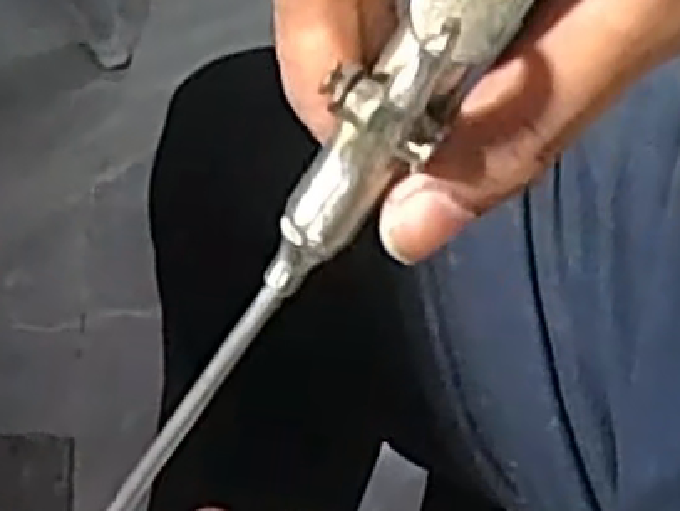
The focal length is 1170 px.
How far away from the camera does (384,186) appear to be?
215 mm

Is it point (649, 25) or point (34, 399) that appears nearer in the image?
point (649, 25)

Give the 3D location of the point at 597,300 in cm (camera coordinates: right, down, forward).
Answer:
(8.9, 1.6, 40.4)

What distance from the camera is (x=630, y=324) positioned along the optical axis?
396 mm

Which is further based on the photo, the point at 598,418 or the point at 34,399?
the point at 34,399

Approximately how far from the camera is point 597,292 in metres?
0.404

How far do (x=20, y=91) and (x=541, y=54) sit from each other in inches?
38.03

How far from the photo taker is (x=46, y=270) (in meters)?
1.017

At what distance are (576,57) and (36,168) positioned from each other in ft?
3.038

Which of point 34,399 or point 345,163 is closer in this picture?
point 345,163

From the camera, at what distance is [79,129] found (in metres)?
1.082

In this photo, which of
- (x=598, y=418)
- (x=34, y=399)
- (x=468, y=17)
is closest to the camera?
(x=468, y=17)

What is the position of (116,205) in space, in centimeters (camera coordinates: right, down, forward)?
(-19.9, -4.5, 105.1)

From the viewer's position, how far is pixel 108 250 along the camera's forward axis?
1.033 metres

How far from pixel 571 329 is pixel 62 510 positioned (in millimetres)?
612

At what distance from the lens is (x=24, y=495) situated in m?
0.910

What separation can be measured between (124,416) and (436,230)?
31.27 inches

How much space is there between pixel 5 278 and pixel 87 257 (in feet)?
0.233

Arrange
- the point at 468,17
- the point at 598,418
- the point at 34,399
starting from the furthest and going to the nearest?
the point at 34,399 > the point at 598,418 > the point at 468,17

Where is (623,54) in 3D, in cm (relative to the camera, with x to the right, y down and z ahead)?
(4.9, -3.5, 20.1)

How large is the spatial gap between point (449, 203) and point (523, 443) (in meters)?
0.238

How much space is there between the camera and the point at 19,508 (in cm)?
90.6

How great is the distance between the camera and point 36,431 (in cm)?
95.8
